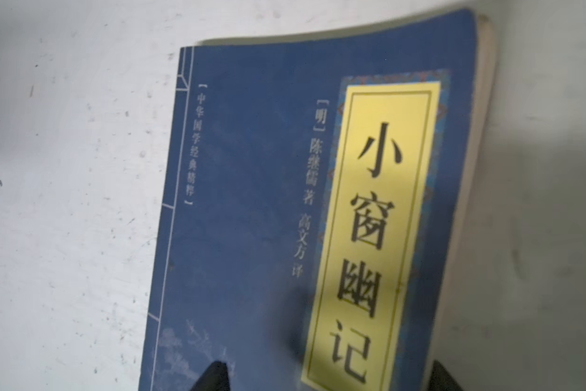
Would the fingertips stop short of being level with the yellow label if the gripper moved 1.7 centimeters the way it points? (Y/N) Y
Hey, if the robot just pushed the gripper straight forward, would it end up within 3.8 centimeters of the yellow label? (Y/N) N
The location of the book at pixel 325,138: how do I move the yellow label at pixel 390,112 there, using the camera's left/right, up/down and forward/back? 1.9 centimeters left, then 0.5 centimeters down, then 1.2 centimeters forward
